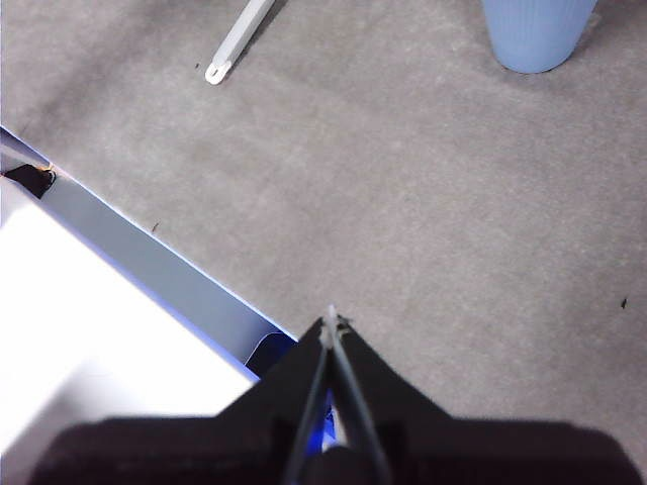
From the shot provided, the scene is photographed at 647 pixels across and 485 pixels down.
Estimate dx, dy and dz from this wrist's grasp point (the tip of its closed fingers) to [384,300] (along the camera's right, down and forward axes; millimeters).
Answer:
(37, 15, 181)

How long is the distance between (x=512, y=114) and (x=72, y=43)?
460 mm

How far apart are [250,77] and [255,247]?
0.157 meters

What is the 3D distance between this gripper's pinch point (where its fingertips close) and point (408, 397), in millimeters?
49

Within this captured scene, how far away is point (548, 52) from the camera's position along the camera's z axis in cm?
28.4

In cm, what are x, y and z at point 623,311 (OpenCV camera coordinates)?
(17.1, 4.2, 26.9)

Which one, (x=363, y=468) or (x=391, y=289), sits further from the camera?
(x=391, y=289)

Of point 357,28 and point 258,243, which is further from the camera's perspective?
point 357,28

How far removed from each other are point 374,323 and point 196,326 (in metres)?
0.149

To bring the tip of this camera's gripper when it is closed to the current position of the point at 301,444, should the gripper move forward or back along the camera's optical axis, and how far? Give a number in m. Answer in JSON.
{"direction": "back", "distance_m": 0.050}

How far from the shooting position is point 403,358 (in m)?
0.301

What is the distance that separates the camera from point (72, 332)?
39.5 cm

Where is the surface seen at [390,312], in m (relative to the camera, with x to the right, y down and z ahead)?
(0.041, 0.049, 0.312)

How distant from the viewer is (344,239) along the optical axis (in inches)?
13.24

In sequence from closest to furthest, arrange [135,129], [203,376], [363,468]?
1. [363,468]
2. [203,376]
3. [135,129]

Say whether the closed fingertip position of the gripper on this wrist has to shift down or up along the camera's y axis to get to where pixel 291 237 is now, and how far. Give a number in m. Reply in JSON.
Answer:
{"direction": "up", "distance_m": 0.028}

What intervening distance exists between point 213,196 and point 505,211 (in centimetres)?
23.0

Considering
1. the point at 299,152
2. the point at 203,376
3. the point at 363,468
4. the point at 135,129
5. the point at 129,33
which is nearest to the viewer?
the point at 363,468

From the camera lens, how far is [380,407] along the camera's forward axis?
0.083 m

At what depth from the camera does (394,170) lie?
1.109ft

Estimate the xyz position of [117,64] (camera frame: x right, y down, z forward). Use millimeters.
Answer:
(-216, -179, 462)

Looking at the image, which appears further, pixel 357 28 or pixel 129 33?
pixel 129 33

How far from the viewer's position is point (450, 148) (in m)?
0.329

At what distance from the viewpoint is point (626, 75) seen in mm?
303

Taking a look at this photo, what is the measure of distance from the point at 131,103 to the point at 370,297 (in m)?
0.305

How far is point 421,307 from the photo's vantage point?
0.306 m

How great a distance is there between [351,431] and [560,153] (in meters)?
0.273
